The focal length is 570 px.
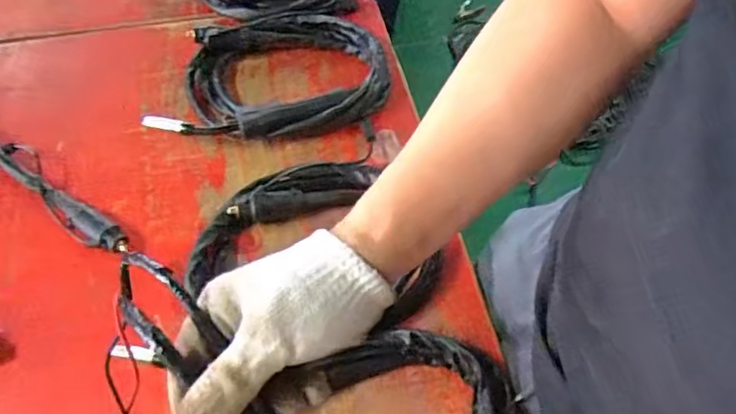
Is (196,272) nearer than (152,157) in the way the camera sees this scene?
Yes

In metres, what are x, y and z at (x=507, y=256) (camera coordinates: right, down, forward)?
(0.146, 0.052, 0.599)

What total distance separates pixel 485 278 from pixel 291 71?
1.444 feet

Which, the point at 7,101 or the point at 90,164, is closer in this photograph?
the point at 90,164

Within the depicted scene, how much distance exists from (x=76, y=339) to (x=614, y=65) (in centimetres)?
58.9

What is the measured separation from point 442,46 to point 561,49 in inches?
67.21

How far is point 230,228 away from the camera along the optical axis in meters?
0.68

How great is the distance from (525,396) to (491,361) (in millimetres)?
68

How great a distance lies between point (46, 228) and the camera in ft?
2.21

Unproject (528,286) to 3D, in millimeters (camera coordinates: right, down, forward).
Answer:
(156, 78, 559)

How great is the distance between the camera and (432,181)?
343 mm

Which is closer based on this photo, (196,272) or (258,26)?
(196,272)

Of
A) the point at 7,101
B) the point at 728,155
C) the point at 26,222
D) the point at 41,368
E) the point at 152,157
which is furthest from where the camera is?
the point at 7,101

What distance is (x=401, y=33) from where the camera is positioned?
6.643 ft

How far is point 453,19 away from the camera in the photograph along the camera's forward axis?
2073 millimetres

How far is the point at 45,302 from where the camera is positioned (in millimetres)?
635

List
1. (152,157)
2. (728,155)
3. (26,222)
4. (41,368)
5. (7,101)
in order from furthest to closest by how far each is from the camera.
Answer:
(7,101)
(152,157)
(26,222)
(41,368)
(728,155)

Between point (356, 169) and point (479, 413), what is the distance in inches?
12.21

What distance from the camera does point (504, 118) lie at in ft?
1.16

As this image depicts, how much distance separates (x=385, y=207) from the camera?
33.4cm

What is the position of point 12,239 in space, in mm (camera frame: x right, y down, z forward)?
(-430, 39, 674)

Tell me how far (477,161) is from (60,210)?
552mm

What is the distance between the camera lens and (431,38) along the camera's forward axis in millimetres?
2073
